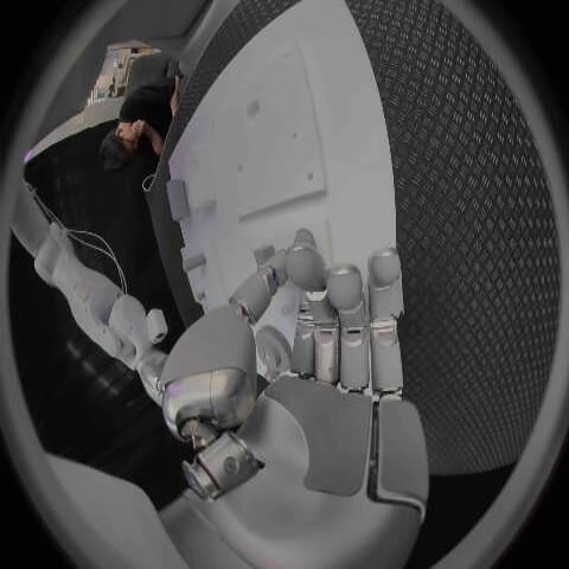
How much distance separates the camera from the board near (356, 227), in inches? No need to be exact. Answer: 4 in
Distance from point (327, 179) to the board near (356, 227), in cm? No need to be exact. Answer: 4 cm
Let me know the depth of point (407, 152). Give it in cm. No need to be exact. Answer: 8 cm
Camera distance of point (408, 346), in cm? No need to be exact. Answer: 12 cm
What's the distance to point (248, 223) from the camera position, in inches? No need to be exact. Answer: 7 in
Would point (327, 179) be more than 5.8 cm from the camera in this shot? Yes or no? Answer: Yes
